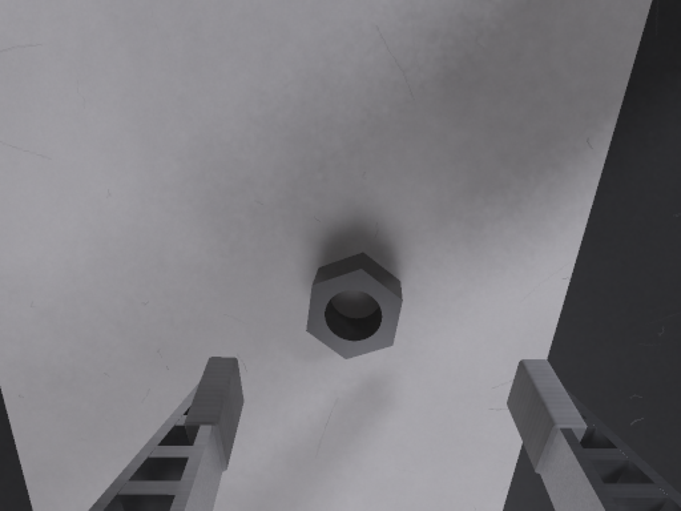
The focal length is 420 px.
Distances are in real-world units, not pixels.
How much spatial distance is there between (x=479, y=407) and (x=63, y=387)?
7.46 inches

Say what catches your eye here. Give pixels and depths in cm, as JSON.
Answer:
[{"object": "nut", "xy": [354, 329], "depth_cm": 15.9}]

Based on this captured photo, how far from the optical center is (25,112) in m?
0.151

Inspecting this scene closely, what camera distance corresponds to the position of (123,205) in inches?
6.29

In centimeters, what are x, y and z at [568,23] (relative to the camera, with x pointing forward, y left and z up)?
(12.6, -6.9, 7.0)

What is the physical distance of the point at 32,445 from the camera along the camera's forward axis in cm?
20.9

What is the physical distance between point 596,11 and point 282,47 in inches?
3.79

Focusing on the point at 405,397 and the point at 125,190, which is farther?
the point at 405,397

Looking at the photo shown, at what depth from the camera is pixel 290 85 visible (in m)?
0.139

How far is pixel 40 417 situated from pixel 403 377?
0.176m

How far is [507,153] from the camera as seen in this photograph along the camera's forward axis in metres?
0.141

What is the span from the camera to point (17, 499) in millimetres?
227

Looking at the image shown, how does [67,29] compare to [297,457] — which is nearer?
[67,29]

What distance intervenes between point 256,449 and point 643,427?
0.557 feet

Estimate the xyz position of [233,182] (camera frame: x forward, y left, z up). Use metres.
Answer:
(0.153, 0.039, 0.027)

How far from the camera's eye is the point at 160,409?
0.634 feet

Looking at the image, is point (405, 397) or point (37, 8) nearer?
point (37, 8)

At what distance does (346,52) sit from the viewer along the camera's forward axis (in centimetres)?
13.4
